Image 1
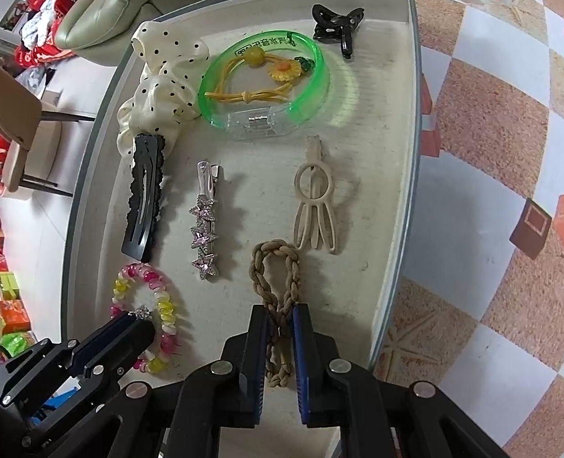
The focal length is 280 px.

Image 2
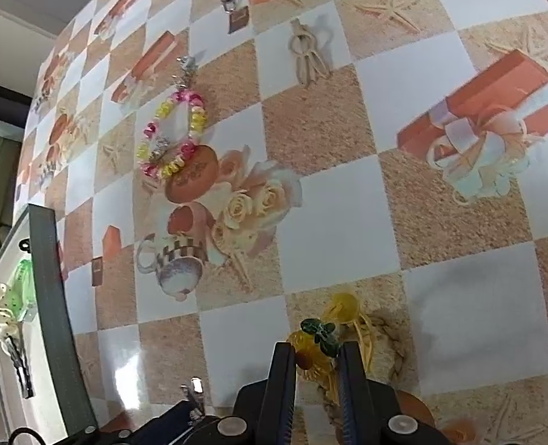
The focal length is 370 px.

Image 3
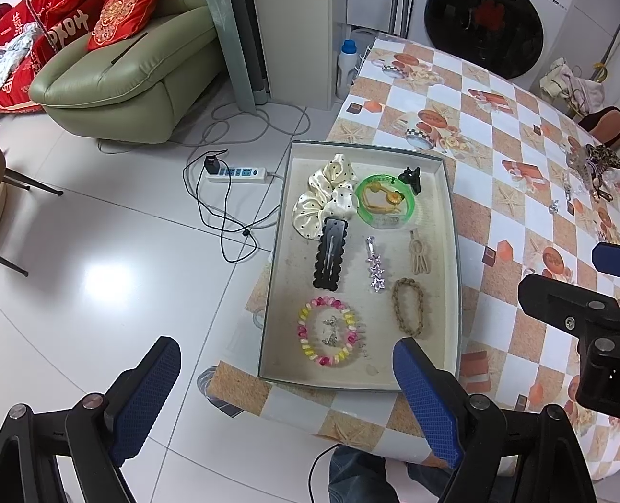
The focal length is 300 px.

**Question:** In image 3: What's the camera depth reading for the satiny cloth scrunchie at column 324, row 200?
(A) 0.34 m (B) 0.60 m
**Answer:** (A) 0.34 m

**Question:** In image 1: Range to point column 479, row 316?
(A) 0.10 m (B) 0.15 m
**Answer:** (A) 0.10 m

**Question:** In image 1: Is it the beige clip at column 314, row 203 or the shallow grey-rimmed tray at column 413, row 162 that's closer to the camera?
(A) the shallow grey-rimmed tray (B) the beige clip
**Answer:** (A) the shallow grey-rimmed tray

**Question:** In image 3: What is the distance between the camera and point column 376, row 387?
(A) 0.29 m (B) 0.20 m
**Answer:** (A) 0.29 m

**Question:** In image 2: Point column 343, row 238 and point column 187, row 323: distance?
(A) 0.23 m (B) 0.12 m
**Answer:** (B) 0.12 m

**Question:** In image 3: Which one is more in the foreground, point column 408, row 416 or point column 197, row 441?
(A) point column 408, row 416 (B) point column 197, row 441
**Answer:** (A) point column 408, row 416

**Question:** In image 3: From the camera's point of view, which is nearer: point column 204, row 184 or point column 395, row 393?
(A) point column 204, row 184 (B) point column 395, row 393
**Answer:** (B) point column 395, row 393

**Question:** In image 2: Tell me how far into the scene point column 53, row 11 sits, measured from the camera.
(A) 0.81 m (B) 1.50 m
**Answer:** (A) 0.81 m

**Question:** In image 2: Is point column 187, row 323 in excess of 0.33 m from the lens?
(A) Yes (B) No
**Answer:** (B) No

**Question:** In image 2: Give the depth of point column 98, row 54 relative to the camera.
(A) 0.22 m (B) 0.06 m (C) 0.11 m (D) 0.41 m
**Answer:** (D) 0.41 m

